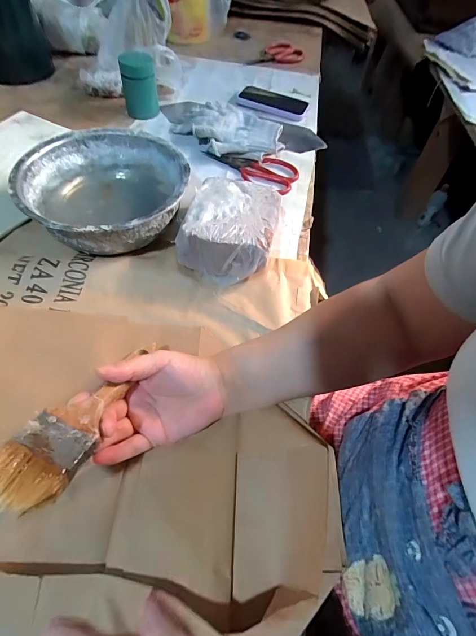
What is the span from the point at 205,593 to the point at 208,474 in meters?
0.08

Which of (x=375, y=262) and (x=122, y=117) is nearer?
(x=122, y=117)

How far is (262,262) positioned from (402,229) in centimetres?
139.1

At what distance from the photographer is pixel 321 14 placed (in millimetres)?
1135

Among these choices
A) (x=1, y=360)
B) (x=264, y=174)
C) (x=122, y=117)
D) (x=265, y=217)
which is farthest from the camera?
(x=122, y=117)

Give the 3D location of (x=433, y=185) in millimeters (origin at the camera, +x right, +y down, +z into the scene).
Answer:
(839, -566, 1441)

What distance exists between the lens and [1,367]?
1.191 feet

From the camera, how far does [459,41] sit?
128.4 cm

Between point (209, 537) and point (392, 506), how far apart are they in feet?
0.49

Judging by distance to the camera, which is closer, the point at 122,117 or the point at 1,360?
the point at 1,360

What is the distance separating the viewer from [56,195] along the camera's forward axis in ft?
1.53

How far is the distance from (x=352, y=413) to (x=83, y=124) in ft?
2.35

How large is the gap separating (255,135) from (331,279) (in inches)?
41.64

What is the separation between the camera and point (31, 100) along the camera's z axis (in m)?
0.71

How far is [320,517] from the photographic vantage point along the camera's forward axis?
0.28 m

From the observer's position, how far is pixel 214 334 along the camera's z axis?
393mm

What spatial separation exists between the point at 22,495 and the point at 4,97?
839 millimetres

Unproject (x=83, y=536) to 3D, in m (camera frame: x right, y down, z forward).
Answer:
(-0.122, 0.174, 0.267)

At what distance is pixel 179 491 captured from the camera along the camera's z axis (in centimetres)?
29.1

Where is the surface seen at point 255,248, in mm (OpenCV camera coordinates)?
(21, -83, 407)

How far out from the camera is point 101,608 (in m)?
0.24

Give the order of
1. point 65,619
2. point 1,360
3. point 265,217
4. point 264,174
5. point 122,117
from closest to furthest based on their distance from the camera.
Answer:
point 65,619 < point 1,360 < point 265,217 < point 264,174 < point 122,117

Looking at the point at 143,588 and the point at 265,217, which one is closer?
the point at 143,588
